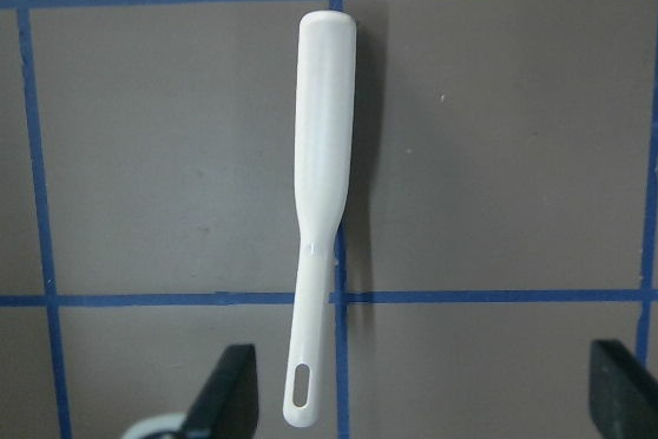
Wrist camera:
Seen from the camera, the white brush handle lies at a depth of 14 inches.
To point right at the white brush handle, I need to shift 2 inches left and 5 inches up.
